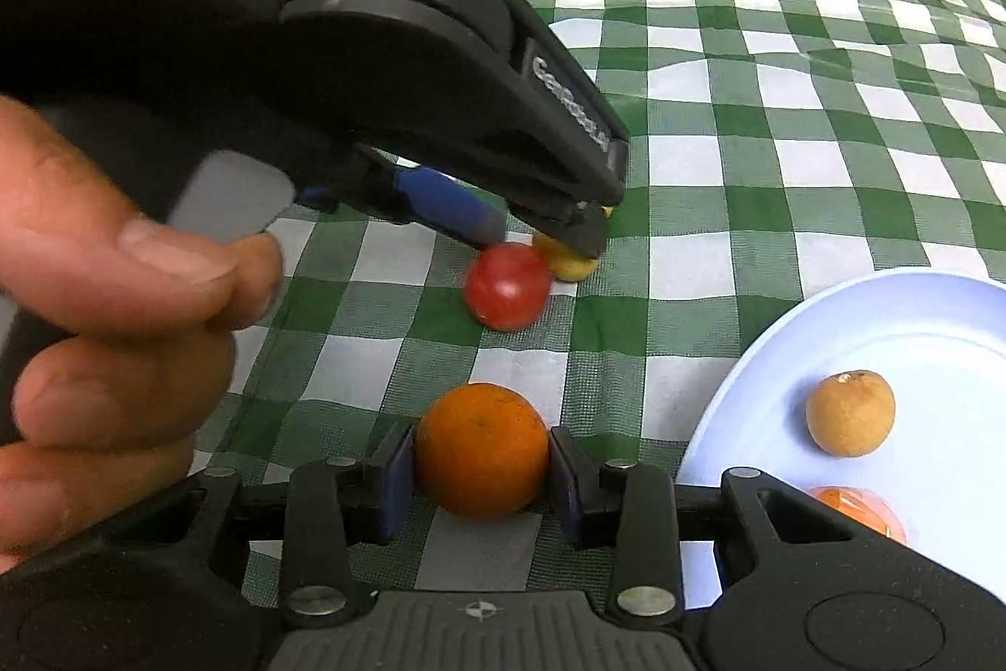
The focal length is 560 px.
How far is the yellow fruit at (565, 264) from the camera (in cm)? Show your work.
True size: about 2.3 cm
Endpoints: (532, 249), (589, 275)
Size in pixels = sqrt((589 - 532)^2 + (275 - 249)^2) = 63 px
Distance from the camera = focal length * true size / size in pixels = 560 * 2.3 / 63 = 20.4 cm
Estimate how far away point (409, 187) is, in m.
0.18
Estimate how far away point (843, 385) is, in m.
0.14
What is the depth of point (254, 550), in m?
0.16
